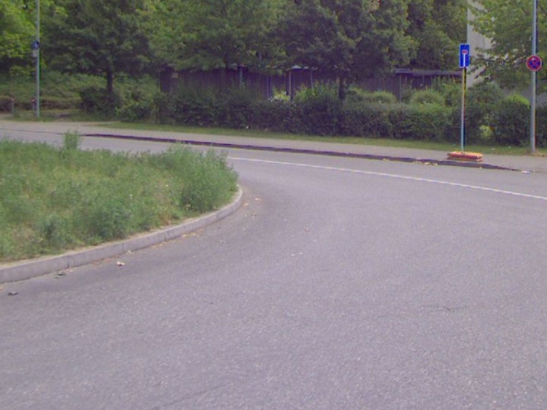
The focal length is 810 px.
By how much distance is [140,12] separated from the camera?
38140 mm

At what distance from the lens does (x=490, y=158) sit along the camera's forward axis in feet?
67.1

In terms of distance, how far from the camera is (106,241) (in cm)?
818

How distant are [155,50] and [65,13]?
4435mm

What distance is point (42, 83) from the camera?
45.8m

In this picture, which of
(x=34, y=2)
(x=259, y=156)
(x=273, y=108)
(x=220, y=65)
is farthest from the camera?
(x=34, y=2)

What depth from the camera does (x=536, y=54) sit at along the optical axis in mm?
21813

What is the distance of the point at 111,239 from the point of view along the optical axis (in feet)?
26.9

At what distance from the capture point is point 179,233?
908 centimetres

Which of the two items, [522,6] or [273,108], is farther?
[273,108]

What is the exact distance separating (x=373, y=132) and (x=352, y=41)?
3916 millimetres

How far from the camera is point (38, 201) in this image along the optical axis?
30.7 feet

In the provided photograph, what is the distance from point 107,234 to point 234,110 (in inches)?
904

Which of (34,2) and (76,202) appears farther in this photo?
(34,2)

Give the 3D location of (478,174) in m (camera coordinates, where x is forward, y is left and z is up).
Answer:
(17.17, -4.41, 0.62)

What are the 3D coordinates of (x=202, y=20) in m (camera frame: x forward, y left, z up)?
(32.95, 2.92, 7.32)

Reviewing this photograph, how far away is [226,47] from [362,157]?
1322cm

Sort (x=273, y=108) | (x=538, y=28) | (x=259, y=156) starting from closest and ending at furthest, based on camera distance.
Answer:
(x=259, y=156)
(x=538, y=28)
(x=273, y=108)

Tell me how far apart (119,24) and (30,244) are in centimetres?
3140

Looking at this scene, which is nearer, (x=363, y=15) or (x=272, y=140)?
(x=272, y=140)

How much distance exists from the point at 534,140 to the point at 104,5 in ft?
69.6

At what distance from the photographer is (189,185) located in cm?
1038

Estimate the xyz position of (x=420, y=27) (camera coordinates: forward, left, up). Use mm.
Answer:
(73735, -13776, 15979)
